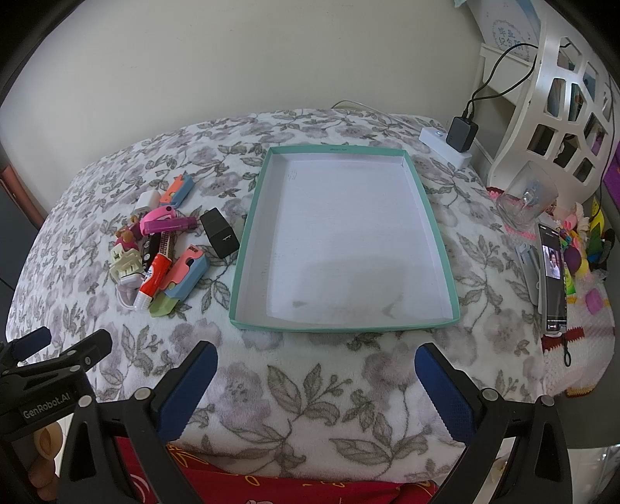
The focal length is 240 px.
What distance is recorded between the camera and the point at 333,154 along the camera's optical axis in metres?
0.365

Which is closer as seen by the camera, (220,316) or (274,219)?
(220,316)

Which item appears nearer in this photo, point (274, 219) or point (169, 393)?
point (169, 393)

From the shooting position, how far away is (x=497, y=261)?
27.4 centimetres

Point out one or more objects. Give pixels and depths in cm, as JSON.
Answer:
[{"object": "teal-rimmed tray", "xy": [247, 232], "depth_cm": 27.4}]

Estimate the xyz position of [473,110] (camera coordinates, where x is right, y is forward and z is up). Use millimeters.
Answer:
(444, 437, 454)

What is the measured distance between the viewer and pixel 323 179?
349mm

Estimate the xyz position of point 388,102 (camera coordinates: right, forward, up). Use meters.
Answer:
(0.197, 0.491, 0.451)

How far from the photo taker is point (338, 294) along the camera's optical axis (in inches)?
10.15

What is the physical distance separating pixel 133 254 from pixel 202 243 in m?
0.107

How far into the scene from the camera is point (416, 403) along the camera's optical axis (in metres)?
0.197

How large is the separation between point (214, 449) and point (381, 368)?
0.625ft

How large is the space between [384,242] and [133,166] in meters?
0.622

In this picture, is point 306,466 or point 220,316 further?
point 220,316

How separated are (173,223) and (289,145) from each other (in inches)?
8.69

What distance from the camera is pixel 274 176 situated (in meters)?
0.357

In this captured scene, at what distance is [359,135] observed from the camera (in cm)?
42.3

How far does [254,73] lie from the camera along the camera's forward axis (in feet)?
1.403
